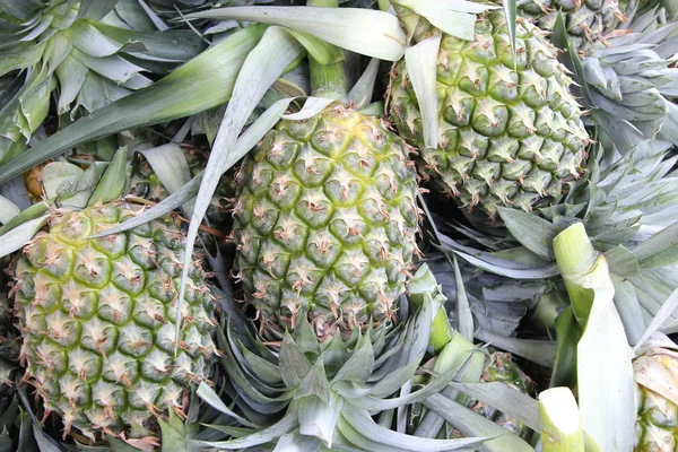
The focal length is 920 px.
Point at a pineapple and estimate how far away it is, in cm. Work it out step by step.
Location: (109, 313)
Endpoints: (79, 168), (131, 440)
Size in the image = sqrt((131 - 79)^2 + (440 - 168)^2) = 277 px
Actual size: about 17.1 cm
Depth = focal length * actual size / size in the image = 920 * 17.1 / 277 = 56.8 cm
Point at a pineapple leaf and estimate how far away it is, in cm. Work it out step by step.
Location: (232, 127)
Endpoints: (175, 346), (279, 27)
Size in the image = sqrt((279 - 175)^2 + (346 - 27)^2) = 336 px
Actual size: about 20.9 cm
Depth = focal length * actual size / size in the image = 920 * 20.9 / 336 = 57.2 cm
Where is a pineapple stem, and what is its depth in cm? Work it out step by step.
Location: (580, 269)
Endpoints: (573, 225), (585, 323)
Size in the image = sqrt((585 - 573)^2 + (323 - 225)^2) = 99 px
Actual size: about 6.8 cm
Depth = focal length * actual size / size in the image = 920 * 6.8 / 99 = 63.2 cm
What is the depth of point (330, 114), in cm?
59.1
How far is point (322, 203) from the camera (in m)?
0.572
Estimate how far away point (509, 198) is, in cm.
64.3
